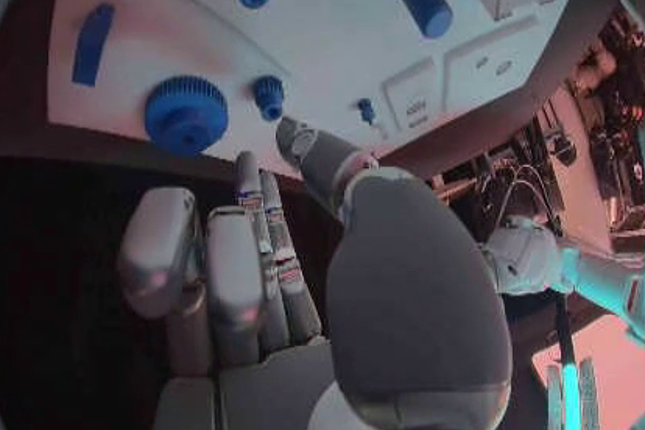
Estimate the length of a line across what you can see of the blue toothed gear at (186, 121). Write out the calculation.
Physical span ≈ 4.7 cm
Edge pixels: (186, 77), (186, 155)
Apparent span = 155 − 77 = 78 px
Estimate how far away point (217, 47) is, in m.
0.10
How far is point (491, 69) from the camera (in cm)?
17.3
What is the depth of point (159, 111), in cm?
10.6
